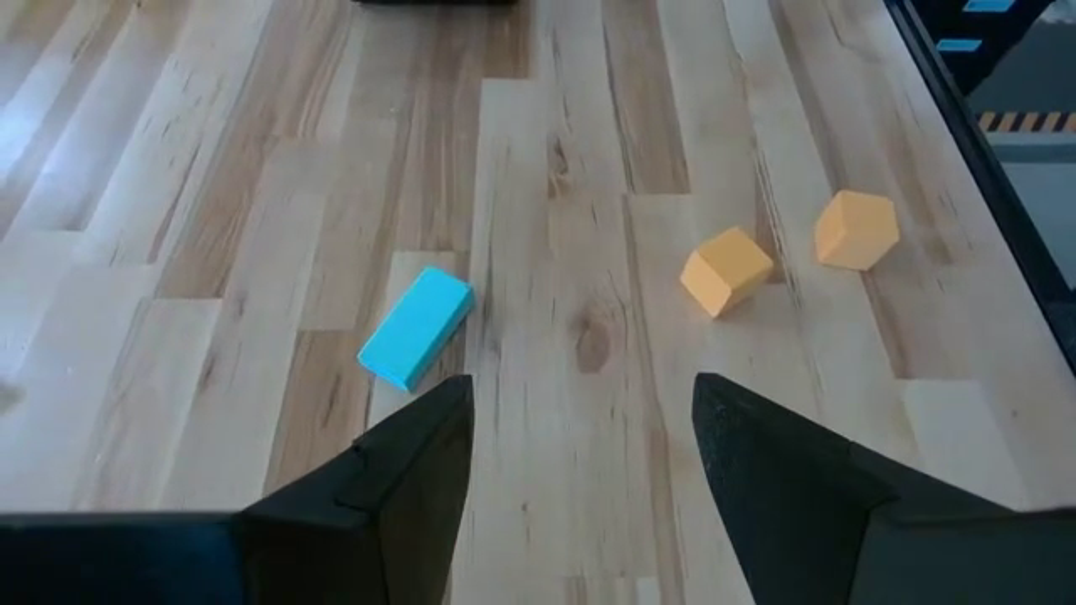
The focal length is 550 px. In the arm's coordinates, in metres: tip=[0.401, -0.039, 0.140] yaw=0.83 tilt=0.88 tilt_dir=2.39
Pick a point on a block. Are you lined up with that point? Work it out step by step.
Block: at (409, 338)
Going straight down, the gripper lands at: (562, 525)
Offset right in the picture ~ -0.074 m
Offset up in the picture ~ 0.083 m
Picture right, in the arm's axes = (cos(yaw), sin(yaw)) = (cos(0.83), sin(0.83)) = (0.675, 0.738)
Picture up, in the arm's axes = (-sin(yaw), cos(yaw)) = (-0.738, 0.675)
Move = offset right * picture right + offset up * picture up = -0.074 * (0.675, 0.738) + 0.083 * (-0.738, 0.675) = (-0.111, 0.001) m
Goal = tip + move = (0.401, -0.039) + (-0.111, 0.001) = (0.290, -0.038) m
Distance to move = sqrt((-0.111)**2 + 0.001**2) = 0.111 m
Lined up (within 0.02 m)? 0.111 >= 0.02, so no
